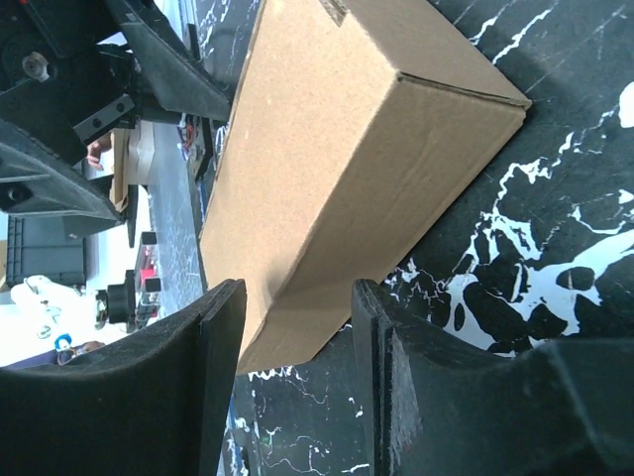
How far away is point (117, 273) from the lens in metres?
2.174

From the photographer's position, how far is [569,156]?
10.5 centimetres

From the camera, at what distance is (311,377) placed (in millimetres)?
237

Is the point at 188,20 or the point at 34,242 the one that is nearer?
the point at 188,20

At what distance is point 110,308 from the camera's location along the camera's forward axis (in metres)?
1.038

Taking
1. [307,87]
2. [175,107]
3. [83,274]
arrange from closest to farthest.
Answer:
1. [307,87]
2. [175,107]
3. [83,274]

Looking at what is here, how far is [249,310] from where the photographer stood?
178 mm

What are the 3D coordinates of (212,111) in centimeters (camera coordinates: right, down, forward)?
(-6.6, -8.1, 24.3)

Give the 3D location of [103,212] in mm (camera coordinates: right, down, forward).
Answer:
(-107, -14, 193)

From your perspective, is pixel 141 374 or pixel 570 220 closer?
pixel 141 374

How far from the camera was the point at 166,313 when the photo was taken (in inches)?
30.13

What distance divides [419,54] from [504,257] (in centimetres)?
6.7

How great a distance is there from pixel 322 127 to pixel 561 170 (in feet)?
0.224

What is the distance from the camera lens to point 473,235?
0.437 ft

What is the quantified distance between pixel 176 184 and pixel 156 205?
0.842 ft

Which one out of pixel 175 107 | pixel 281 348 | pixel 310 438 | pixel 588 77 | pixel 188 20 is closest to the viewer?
pixel 588 77

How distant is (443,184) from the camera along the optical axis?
0.126 metres

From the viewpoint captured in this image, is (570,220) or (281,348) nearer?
(570,220)

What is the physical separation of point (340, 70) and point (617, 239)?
8.3cm

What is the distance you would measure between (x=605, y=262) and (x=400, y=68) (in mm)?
71

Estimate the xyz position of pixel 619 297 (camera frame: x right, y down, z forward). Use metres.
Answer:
(0.075, 0.014, 0.096)

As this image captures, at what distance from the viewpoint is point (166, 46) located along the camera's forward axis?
0.736ft

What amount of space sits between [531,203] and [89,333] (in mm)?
1205
